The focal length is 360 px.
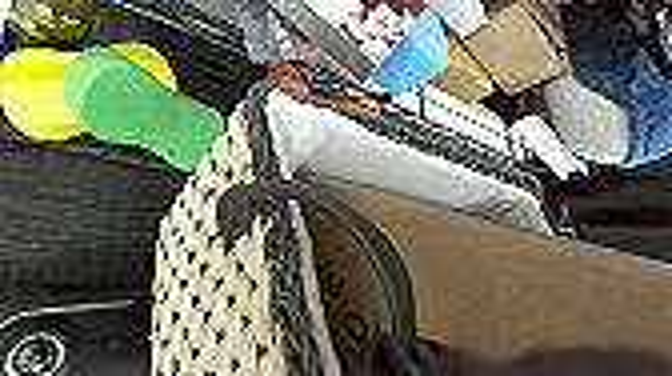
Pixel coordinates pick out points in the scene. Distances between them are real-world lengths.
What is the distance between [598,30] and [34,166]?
949mm

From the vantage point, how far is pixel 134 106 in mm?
481

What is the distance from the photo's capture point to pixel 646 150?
18.26 inches

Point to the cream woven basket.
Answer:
(214, 290)

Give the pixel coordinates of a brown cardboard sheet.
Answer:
[502,282]

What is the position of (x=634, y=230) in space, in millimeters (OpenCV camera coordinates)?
(1015, 108, 1195)

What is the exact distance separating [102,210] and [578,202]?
1551 mm

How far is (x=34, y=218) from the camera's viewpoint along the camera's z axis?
0.632m

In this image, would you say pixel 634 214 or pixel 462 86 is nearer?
pixel 462 86

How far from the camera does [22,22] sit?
454mm

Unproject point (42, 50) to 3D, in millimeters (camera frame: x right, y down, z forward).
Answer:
(-404, -207, 497)

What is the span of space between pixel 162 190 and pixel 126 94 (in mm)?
345

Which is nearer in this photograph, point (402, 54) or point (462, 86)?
point (402, 54)

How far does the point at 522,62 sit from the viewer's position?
1.639ft

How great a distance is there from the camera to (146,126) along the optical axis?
504mm

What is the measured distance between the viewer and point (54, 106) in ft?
1.596

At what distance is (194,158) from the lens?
57.2cm

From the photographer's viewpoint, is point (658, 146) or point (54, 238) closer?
point (658, 146)

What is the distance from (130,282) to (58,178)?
23.6cm
